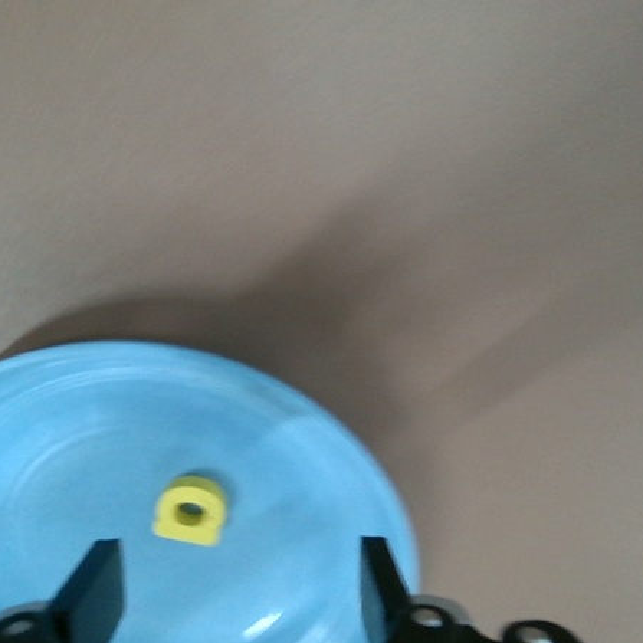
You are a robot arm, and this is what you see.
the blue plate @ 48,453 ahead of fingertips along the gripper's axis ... 0.041 meters
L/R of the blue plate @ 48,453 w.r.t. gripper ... left
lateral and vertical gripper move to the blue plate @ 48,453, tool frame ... 0.074 meters to the left, 0.021 meters up
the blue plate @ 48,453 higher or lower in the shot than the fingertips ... higher
